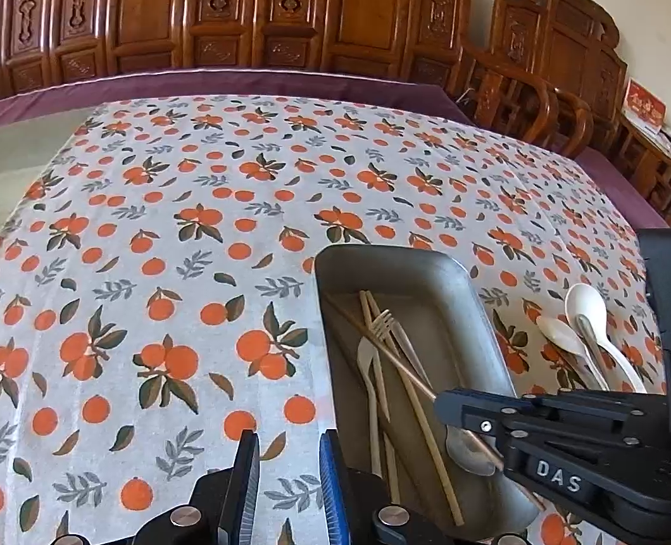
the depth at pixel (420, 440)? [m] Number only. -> 0.244
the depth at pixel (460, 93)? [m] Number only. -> 1.178
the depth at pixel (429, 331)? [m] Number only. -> 0.313
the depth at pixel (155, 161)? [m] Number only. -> 0.436
